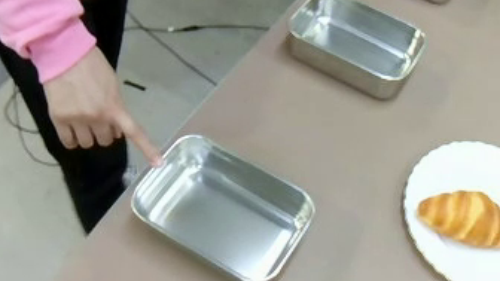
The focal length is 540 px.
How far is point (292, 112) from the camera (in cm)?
72.7
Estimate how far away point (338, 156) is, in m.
0.70
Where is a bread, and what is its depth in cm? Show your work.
Location: (472, 219)
Edge pixels: (468, 245), (474, 190)
Apparent size = sqrt((474 - 468)**2 + (245 - 190)**2) = 55 px
Real size ~ 6.8 cm
Distance = focal length * real size / apparent size = 540 * 6.8 / 55 = 66.8 cm
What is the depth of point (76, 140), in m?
0.58
